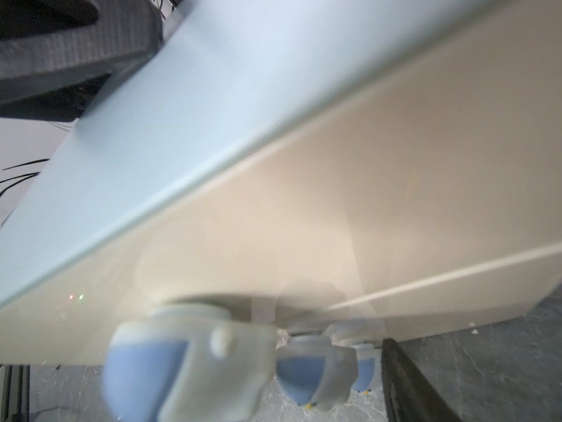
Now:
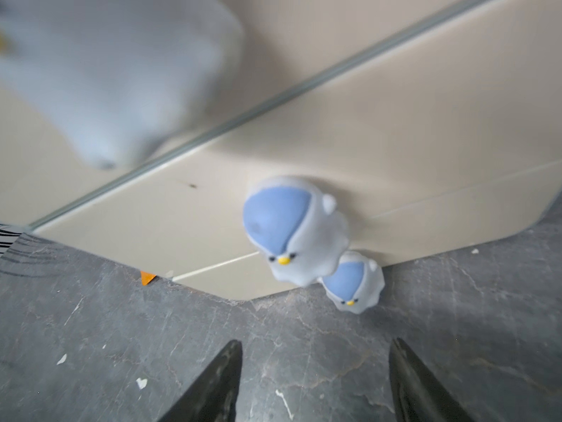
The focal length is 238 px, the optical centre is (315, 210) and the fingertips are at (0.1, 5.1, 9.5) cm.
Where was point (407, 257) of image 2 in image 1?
[414, 339]
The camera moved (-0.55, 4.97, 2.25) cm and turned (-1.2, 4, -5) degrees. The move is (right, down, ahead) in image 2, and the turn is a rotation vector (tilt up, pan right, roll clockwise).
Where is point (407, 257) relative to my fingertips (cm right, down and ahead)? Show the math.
Match in image 1: (414, 339)
Lens distortion: small, but non-square pixels can throw off triangulation
Depth ~ 12.2 cm
Right of the camera ~ 4.7 cm
Down from the camera ~ 2.2 cm
Offset = (right, down, depth) - fingertips = (4.7, 2.2, 12.2) - (0.1, 5.1, 9.5) = (4.6, -2.9, 2.7) cm
Would the fingertips close on that exact spot? no
